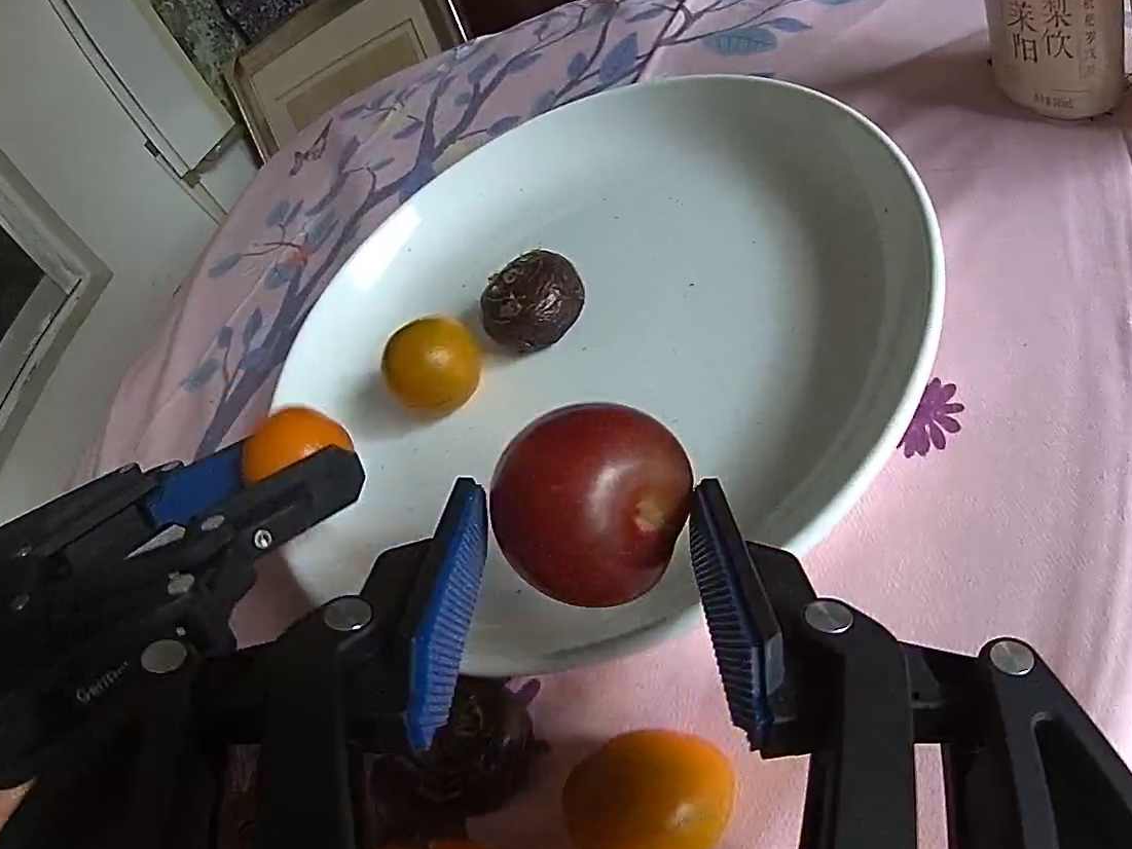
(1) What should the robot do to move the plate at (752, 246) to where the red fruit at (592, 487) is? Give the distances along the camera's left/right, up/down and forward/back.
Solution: Left 5.9 centimeters / down 6.0 centimeters / back 11.3 centimeters.
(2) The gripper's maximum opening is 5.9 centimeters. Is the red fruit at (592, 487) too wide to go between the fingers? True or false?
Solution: False.
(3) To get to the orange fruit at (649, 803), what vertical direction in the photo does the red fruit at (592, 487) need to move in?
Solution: Down.
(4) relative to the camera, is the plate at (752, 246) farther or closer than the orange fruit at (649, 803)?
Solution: Farther.
